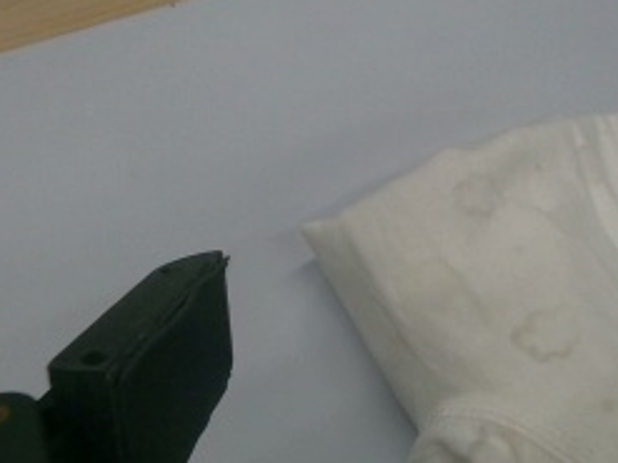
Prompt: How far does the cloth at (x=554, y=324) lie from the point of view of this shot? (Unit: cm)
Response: The camera is 13 cm from the cloth at (x=554, y=324).

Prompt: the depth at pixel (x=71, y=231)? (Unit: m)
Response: The camera is 0.20 m from pixel (x=71, y=231).

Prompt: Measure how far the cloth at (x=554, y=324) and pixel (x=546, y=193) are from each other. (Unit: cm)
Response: They're about 5 cm apart.

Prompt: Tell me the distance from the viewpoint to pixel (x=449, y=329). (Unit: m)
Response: Close to 0.14 m.

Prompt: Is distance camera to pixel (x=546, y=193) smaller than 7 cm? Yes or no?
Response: No

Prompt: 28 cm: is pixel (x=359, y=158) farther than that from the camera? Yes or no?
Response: No

